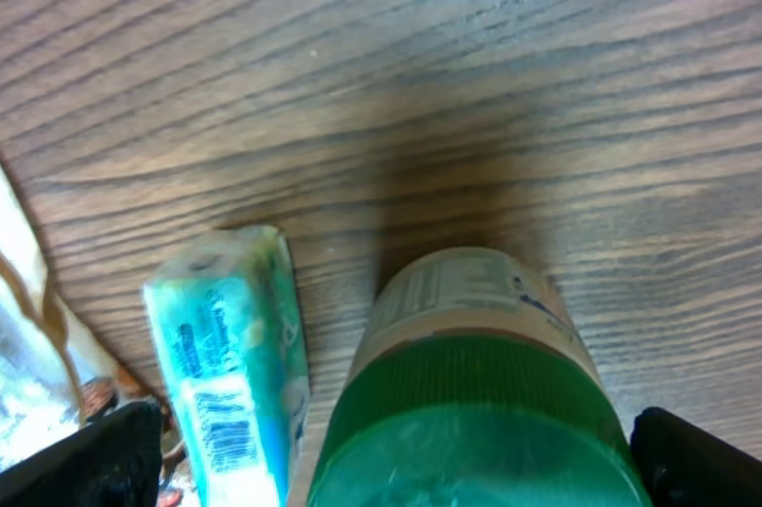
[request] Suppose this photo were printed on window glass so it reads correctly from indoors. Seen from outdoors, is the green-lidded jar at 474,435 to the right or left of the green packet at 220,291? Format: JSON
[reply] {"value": "left"}
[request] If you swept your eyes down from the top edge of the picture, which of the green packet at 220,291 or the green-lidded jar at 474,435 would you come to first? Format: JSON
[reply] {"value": "the green packet"}
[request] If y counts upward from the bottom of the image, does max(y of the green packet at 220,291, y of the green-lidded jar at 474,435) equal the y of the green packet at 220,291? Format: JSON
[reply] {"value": "yes"}
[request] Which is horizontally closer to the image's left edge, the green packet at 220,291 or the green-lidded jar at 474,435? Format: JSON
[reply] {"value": "the green packet"}
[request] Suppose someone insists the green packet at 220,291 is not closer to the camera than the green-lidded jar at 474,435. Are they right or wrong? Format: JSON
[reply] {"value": "right"}
